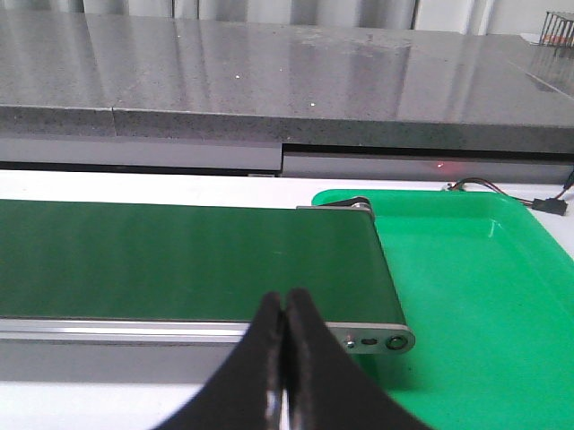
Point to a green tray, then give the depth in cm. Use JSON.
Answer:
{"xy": [476, 287], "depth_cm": 45.6}

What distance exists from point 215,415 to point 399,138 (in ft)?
1.886

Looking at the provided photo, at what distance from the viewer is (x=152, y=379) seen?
0.352 m

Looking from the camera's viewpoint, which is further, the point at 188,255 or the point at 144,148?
the point at 144,148

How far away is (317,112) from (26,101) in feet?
1.243

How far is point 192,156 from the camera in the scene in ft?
2.004

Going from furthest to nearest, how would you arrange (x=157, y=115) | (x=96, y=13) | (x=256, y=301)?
1. (x=96, y=13)
2. (x=157, y=115)
3. (x=256, y=301)

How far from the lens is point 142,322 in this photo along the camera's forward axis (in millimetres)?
315

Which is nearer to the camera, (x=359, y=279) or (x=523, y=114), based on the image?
(x=359, y=279)

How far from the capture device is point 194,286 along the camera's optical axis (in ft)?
1.135

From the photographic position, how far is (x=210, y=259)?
37.4 centimetres

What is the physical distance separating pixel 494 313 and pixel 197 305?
0.282m

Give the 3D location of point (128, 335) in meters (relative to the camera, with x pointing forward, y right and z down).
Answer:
(0.316, -0.111, 0.093)

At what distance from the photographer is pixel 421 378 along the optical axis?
359 mm

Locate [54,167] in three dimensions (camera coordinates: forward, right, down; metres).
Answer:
(0.616, -0.318, -0.052)

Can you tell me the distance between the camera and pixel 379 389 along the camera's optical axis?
0.235 feet

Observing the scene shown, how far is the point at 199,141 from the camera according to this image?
59.8cm

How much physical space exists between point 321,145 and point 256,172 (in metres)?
0.099
